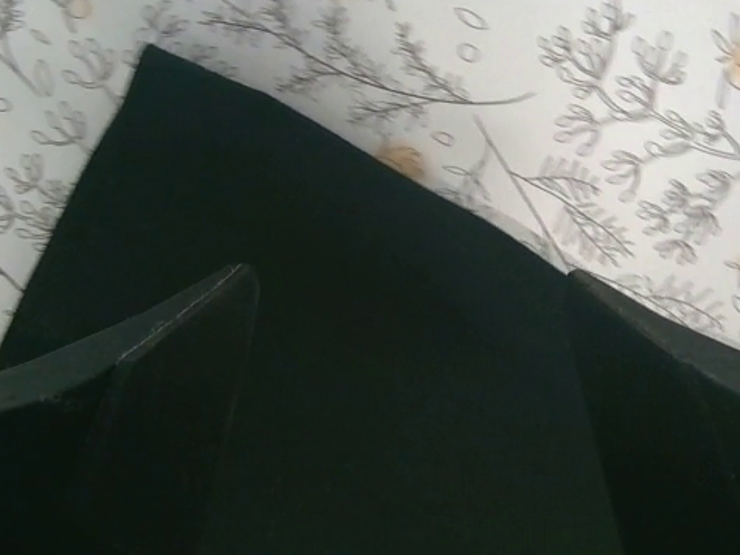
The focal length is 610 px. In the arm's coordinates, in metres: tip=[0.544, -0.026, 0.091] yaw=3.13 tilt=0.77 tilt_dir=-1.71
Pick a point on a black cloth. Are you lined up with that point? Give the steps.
Black cloth: pixel (411, 434)
Where the gripper would land, going straight down: (385, 238)
Error right in the picture ≈ 0.010 m
Error up in the picture ≈ -0.073 m
Picture right, in the arm's axes = (cos(yaw), sin(yaw)) = (cos(3.13), sin(3.13)) = (-1.000, 0.012)
Picture up, in the arm's axes = (-sin(yaw), cos(yaw)) = (-0.012, -1.000)
Move = error right * picture right + error up * picture up = 0.010 * (-1.000, 0.012) + (-0.073) * (-0.012, -1.000) = (-0.009, 0.073) m
Goal = tip + move = (0.544, -0.026) + (-0.009, 0.073) = (0.535, 0.047) m
Distance to move = sqrt((-0.009)^2 + 0.073^2) = 0.074 m
Lined up (within 0.02 m)? 0.074 >= 0.02, so no
